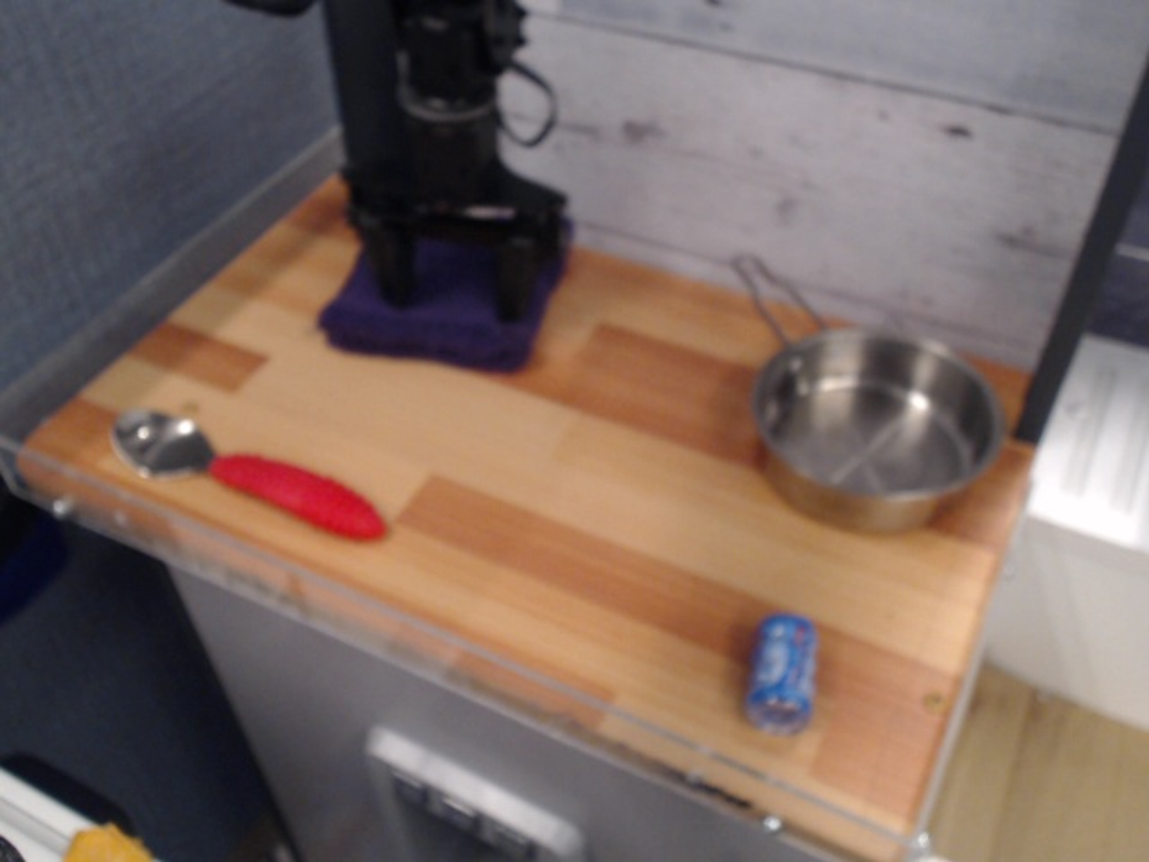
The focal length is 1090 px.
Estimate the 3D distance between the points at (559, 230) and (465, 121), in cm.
7.2
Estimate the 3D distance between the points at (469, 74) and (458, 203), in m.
0.061
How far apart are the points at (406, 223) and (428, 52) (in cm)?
8.7
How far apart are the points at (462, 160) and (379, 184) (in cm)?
4.3
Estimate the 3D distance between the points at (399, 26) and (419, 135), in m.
0.044
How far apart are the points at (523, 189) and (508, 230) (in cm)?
2.0
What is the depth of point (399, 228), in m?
0.497
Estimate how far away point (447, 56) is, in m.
0.427
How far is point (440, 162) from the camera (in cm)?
46.2
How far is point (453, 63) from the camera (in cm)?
42.8
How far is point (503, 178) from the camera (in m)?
0.486
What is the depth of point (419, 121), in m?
0.450
